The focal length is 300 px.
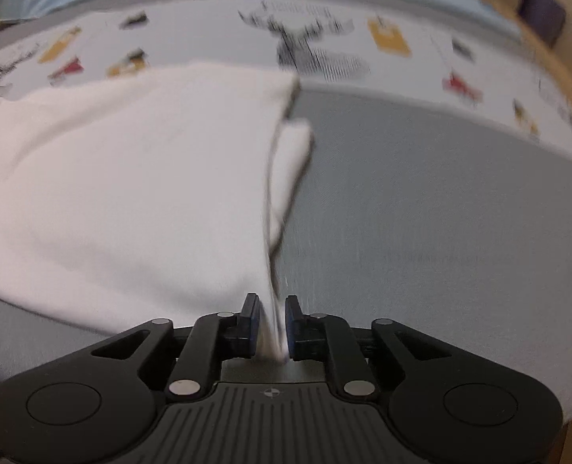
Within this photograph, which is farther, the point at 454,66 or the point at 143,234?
the point at 454,66

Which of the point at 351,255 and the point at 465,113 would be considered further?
the point at 465,113

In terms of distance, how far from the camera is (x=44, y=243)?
193 millimetres

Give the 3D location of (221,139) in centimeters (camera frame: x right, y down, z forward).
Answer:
(-5.4, -7.8, 23.9)

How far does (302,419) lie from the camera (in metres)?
0.049

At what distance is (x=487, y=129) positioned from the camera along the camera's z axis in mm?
301

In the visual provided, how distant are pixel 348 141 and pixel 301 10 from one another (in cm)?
31.6

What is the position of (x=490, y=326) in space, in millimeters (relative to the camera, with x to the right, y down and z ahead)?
(173, 79, 197)

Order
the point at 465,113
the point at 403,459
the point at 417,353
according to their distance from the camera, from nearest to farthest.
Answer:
the point at 403,459, the point at 417,353, the point at 465,113

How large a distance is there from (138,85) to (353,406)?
13.41 inches

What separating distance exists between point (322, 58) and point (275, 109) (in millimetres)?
142

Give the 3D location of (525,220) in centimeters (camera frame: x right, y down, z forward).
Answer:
(26.2, -1.2, 24.5)

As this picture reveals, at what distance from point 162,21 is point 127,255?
0.433 meters

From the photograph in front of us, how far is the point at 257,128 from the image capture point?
0.810ft

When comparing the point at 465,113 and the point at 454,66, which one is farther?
the point at 454,66

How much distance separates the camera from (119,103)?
0.836 ft

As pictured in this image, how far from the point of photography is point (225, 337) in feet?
0.297

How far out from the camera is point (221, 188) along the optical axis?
8.48 inches

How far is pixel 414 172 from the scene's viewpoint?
25.9cm

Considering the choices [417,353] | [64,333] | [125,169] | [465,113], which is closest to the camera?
[417,353]

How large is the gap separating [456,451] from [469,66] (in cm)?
53.5

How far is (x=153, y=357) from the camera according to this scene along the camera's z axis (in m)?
0.069

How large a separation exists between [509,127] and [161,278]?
0.454 meters
